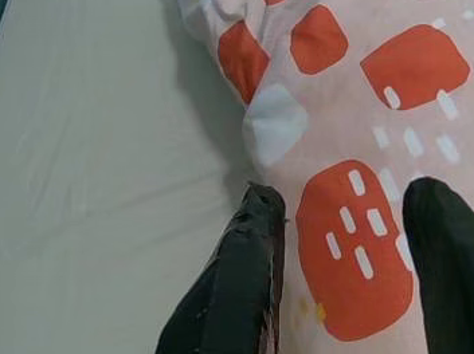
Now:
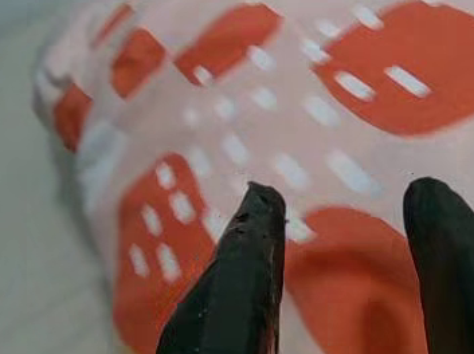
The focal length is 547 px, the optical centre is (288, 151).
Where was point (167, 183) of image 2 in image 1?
[359, 190]
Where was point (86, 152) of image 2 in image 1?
[260, 104]
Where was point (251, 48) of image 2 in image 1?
[440, 92]
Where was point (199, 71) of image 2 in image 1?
[388, 91]
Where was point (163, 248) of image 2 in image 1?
[360, 250]
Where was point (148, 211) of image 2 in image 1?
[341, 206]
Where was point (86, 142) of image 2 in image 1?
[261, 96]
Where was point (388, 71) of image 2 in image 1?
out of view
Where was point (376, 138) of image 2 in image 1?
out of view
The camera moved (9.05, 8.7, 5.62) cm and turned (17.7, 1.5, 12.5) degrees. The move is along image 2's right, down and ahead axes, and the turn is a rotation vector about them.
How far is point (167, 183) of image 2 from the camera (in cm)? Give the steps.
Match in image 1: (359, 190)
Lens distortion: small
With the camera's turn undone = (359, 190) rotated by (-17.7, -1.5, -12.5) degrees = (375, 351)
Shift in x = 375 - 167 = 208 px
Pixels from centre = 375 - 288 = 87 px
Depth = (focal length * move right - pixels from centre * move ahead) / shift = (547 * 9.05 - 87 * 5.62) / 208 = (4950.35 - 488.94) / 208 = 4461.41 / 208 = 21.4 cm
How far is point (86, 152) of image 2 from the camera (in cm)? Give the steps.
Match in image 1: (260, 104)
Lens distortion: small
With the camera's turn undone = (260, 104) rotated by (-17.7, -1.5, -12.5) degrees = (254, 283)
Shift in x = 254 - 86 = 168 px
Pixels from centre = 254 - 288 = -34 px
Depth = (focal length * move right - pixels from centre * move ahead) / shift = (547 * 9.05 - (-34) * 5.62) / 168 = (4950.35 - (-191.08)) / 168 = 5141.43 / 168 = 30.6 cm
